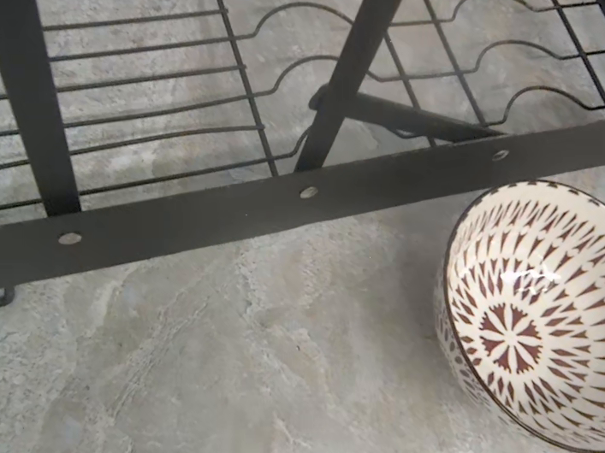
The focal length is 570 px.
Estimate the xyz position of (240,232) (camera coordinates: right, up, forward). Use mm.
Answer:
(-30, -4, 273)

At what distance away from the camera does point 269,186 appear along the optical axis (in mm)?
237

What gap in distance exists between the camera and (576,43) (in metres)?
0.384

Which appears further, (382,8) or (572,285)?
(572,285)

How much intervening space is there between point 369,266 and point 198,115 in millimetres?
117

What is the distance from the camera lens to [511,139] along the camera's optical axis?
0.265 metres

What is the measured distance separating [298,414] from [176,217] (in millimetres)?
100

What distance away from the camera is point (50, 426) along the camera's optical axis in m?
0.235

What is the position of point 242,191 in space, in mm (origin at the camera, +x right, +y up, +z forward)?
(-25, 13, 235)

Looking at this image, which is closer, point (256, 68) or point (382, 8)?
point (382, 8)

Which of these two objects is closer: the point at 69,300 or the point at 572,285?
the point at 69,300

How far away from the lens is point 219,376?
259 millimetres

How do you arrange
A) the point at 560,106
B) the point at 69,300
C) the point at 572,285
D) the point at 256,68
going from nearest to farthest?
the point at 69,300, the point at 572,285, the point at 256,68, the point at 560,106

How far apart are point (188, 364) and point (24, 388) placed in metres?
0.069

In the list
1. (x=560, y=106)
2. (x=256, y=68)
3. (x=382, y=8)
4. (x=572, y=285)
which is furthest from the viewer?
(x=560, y=106)

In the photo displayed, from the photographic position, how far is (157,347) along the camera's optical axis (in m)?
0.258

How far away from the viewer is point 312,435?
0.847ft

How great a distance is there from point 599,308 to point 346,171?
0.148m

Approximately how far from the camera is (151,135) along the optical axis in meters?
0.297

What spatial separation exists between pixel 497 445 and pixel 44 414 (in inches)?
8.17

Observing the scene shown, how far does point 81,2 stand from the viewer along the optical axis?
0.319 meters

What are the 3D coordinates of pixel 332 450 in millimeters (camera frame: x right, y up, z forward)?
(13, -95, 257)

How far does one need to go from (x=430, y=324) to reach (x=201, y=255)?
0.121 metres
